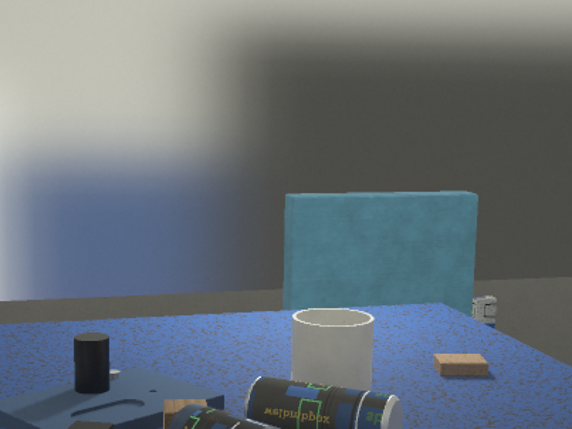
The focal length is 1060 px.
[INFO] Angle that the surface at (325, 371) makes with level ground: 90°
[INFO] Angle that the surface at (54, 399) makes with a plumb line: 90°
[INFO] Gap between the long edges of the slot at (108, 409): 3cm
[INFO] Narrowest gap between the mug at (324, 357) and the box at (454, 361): 10cm
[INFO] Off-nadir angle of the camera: 82°
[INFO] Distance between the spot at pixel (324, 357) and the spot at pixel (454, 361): 22cm
